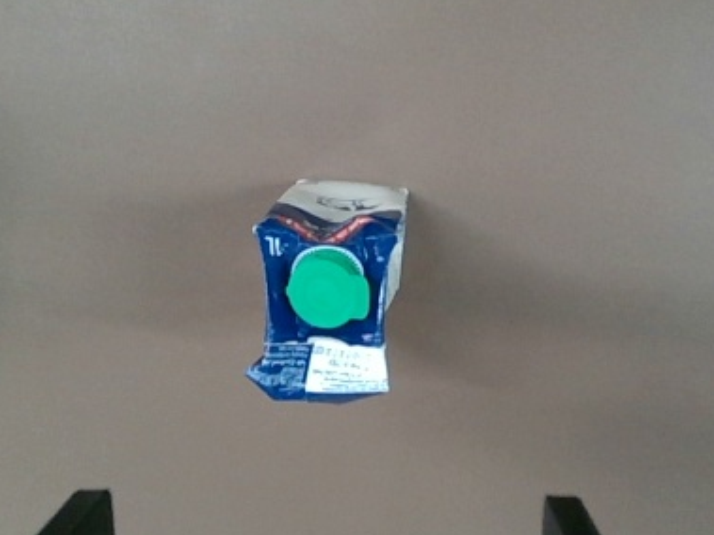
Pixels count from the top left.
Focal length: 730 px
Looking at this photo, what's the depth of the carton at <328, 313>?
about 29.4 cm
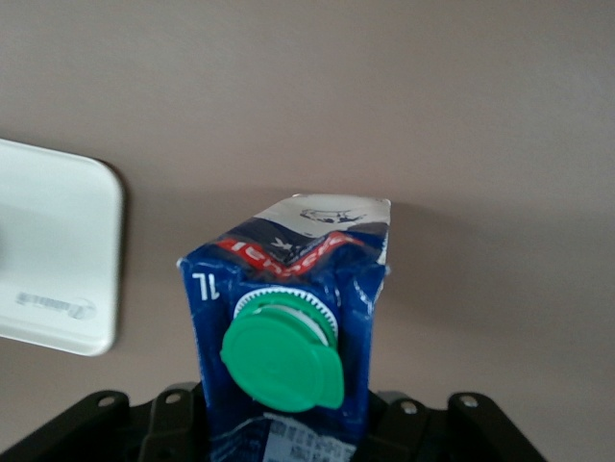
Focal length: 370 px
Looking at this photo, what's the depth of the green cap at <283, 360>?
about 8.8 cm
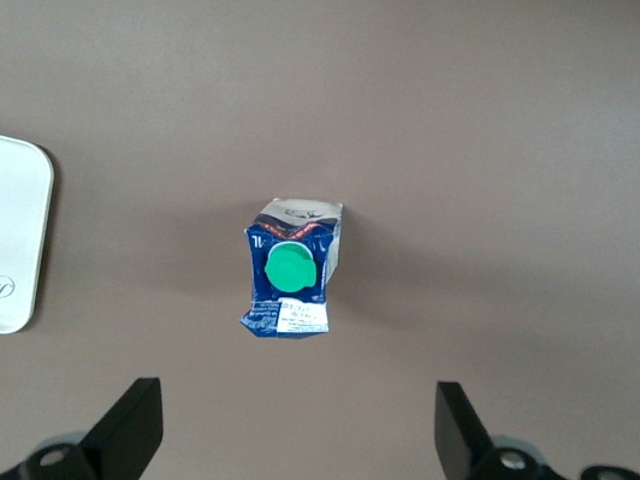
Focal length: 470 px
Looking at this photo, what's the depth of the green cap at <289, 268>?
about 30.3 cm
